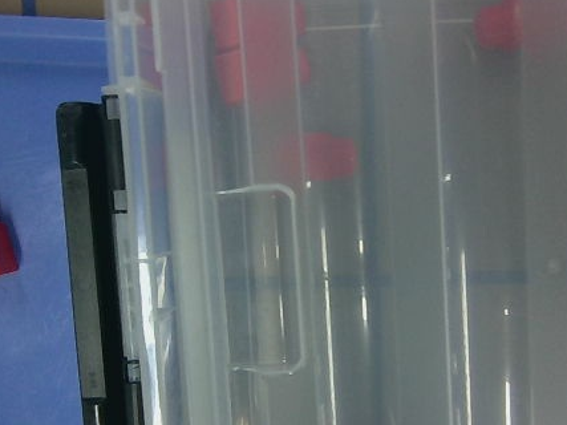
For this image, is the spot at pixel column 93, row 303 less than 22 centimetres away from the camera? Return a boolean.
False

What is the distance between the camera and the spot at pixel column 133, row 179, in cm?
27.5 centimetres.

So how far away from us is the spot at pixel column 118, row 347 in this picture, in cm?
30.2 centimetres.

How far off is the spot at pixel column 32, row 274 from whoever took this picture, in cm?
44.4 centimetres.

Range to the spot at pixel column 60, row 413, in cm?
44.5 centimetres.

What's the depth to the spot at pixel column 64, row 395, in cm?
44.5 centimetres.

